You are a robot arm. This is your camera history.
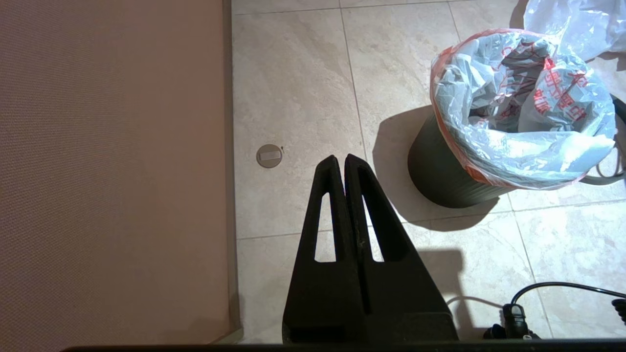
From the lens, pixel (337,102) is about 0.794 meters away.
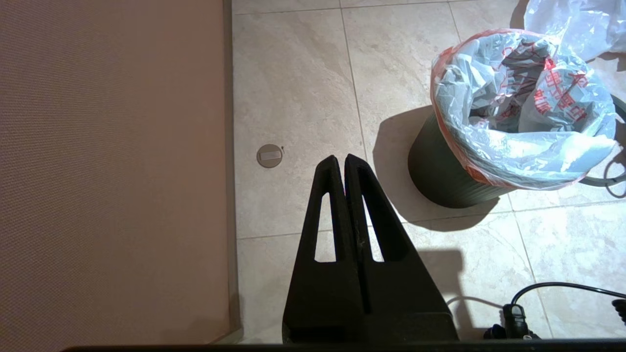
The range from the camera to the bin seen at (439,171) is 0.575 meters.
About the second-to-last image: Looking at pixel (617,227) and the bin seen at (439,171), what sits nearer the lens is the bin seen at (439,171).
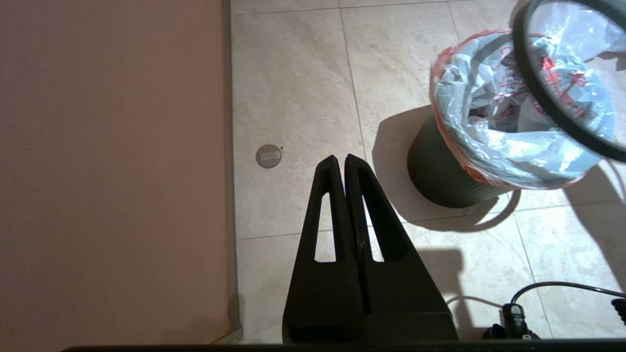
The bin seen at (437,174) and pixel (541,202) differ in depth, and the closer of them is the bin seen at (437,174).
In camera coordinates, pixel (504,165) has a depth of 0.413 meters.
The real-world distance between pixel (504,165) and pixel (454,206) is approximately 0.277 meters.
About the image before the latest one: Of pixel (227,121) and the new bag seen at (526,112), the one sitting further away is pixel (227,121).
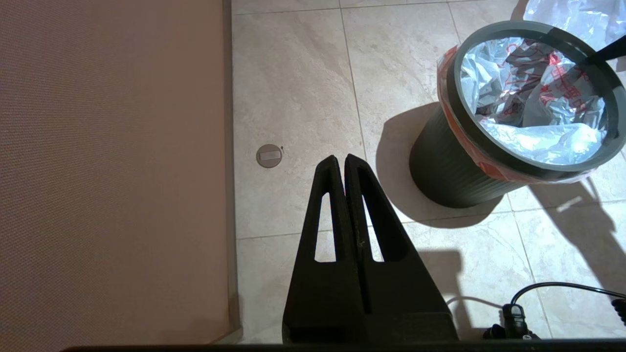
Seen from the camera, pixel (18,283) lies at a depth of 0.196 meters.
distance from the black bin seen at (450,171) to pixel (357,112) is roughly 0.308 meters
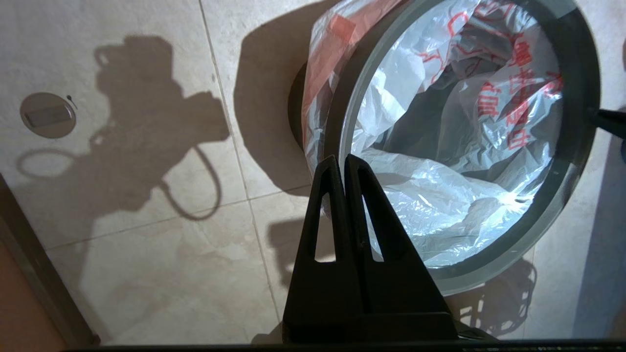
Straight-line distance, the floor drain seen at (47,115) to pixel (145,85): 0.125 meters.
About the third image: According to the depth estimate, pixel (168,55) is 0.442 meters from the camera.
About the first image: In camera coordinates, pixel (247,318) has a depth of 0.604 meters.
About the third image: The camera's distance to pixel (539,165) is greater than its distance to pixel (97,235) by 0.152 meters.
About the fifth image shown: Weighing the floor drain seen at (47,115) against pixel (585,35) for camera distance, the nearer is pixel (585,35).
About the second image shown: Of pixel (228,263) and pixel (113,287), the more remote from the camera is pixel (228,263).
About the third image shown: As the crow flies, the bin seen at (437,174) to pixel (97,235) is 0.526 meters.
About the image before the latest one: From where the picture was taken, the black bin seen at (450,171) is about 0.552 meters away.
